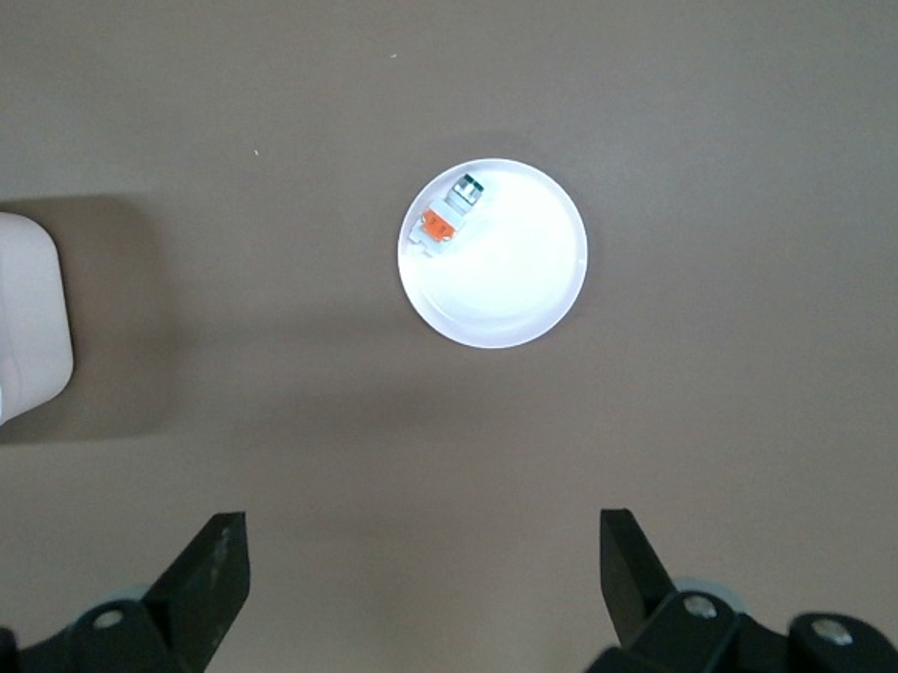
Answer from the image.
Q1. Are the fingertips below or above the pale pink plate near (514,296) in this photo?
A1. Below

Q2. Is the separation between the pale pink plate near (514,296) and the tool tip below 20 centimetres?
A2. No

